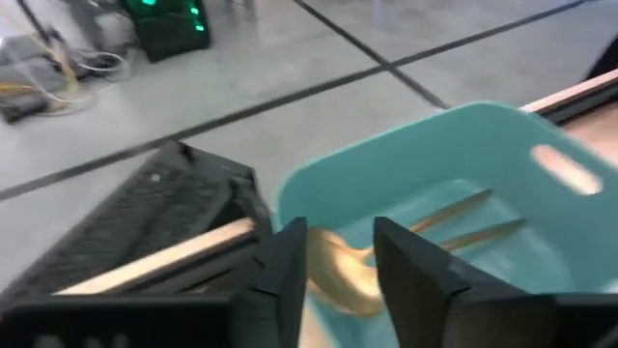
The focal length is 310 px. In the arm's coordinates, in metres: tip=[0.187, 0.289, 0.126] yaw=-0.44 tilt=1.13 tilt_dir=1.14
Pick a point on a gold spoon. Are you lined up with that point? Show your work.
Gold spoon: at (340, 275)
Spot straight below the gripper: (336, 285)
Offset right in the picture ≈ 0.001 m
Offset up in the picture ≈ 0.004 m
Picture right, in the arm's axes = (cos(yaw), sin(yaw)) = (cos(-0.44), sin(-0.44)) = (0.905, -0.426)
Picture up, in the arm's axes = (-sin(yaw), cos(yaw)) = (0.426, 0.905)
Move = offset right × picture right + offset up × picture up = 0.001 × (0.905, -0.426) + 0.004 × (0.426, 0.905) = (0.003, 0.003) m
New position = tip + move = (0.187, 0.289) + (0.003, 0.003) = (0.190, 0.292) m
Distance to move = √(0.003² + 0.003²) = 0.004 m
Lined up (within 0.02 m)? 0.004 < 0.02, so yes
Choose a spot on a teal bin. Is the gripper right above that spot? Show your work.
Teal bin: at (463, 165)
Spot straight below the gripper: (336, 285)
Offset right in the picture ≈ 0.121 m
Offset up in the picture ≈ 0.139 m
Picture right, in the arm's axes = (cos(yaw), sin(yaw)) = (cos(-0.44), sin(-0.44)) = (0.905, -0.426)
Picture up, in the arm's axes = (-sin(yaw), cos(yaw)) = (0.426, 0.905)
Move = offset right × picture right + offset up × picture up = 0.121 × (0.905, -0.426) + 0.139 × (0.426, 0.905) = (0.169, 0.074) m
New position = tip + move = (0.187, 0.289) + (0.169, 0.074) = (0.356, 0.363) m
Distance to move = √(0.169² + 0.074²) = 0.184 m
Lined up (within 0.02 m)? 0.184 ≥ 0.02, so no
